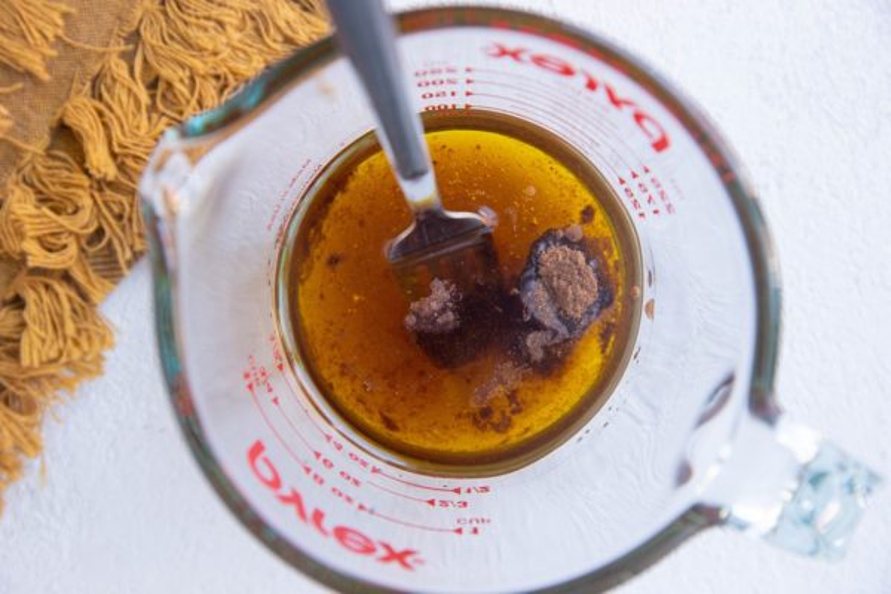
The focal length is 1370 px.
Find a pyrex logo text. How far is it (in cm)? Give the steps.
Pixel: (588, 85)
Edge pixels: (495, 42), (670, 141)
Size in pixels = √((670 − 495)² + (141 − 42)²) = 201 px
Actual size ≈ 3.8 cm
Distance from the camera = focal length × actual size / size in pixels = 1370 × 3.8 / 201 = 25.9 cm
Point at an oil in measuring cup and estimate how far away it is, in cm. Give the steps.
Pixel: (374, 309)
Edge pixels: (351, 437), (573, 152)
Size in pixels = √((573 − 351)² + (437 − 152)²) = 361 px
Actual size ≈ 7.7 cm
Distance from the camera = focal length × actual size / size in pixels = 1370 × 7.7 / 361 = 29.2 cm
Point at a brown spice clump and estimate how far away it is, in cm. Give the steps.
Pixel: (569, 279)
Edge pixels: (553, 247), (584, 312)
Size in pixels = √((584 − 553)² + (312 − 247)²) = 72 px
Actual size ≈ 1.5 cm
Distance from the camera = focal length × actual size / size in pixels = 1370 × 1.5 / 72 = 28.5 cm
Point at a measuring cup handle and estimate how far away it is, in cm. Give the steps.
Pixel: (792, 489)
Edge pixels: (725, 464), (860, 514)
Size in pixels = √((860 − 725)² + (514 − 464)²) = 144 px
Actual size ≈ 2.5 cm
Distance from the camera = focal length × actual size / size in pixels = 1370 × 2.5 / 144 = 23.8 cm
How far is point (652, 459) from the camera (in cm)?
26.5
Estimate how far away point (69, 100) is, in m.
0.301
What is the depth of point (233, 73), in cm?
30.6
